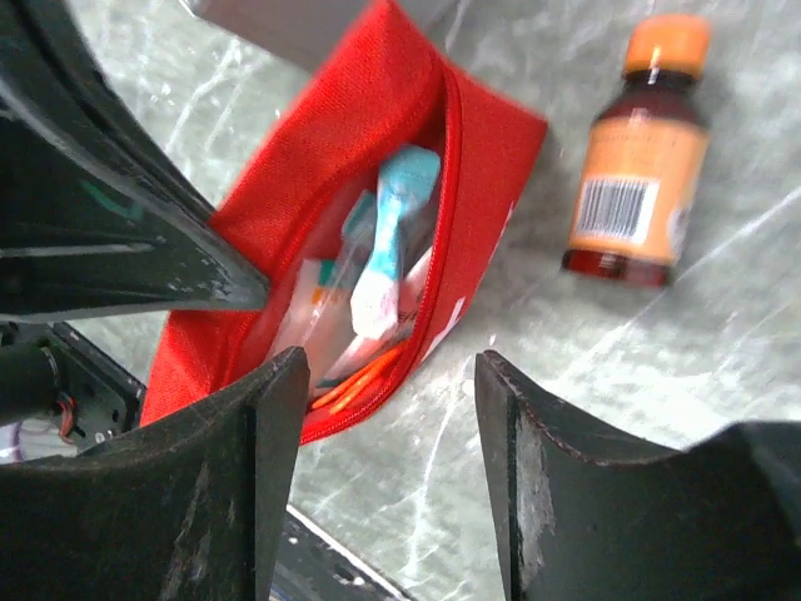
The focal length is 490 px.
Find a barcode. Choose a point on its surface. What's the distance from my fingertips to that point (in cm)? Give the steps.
Where the fingertips would meet: pixel (399, 352), depth: about 14.9 cm
Barcode: pixel (616, 207), depth: about 18.4 cm
Forward = object depth - fingertip depth = 18.4 - 14.9 = 3.5 cm
Right of the fingertips: about 8.1 cm
Down from the fingertips: about -5.0 cm
Total distance = sqrt(forward^2 + right^2 + down^2) = sqrt(3.5^2 + 8.1^2 + (-5.0)^2) = 10.1 cm
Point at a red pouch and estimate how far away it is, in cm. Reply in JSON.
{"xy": [388, 93], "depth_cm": 13.0}
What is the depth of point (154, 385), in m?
0.17
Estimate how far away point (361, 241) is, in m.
0.19
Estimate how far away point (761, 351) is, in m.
0.20
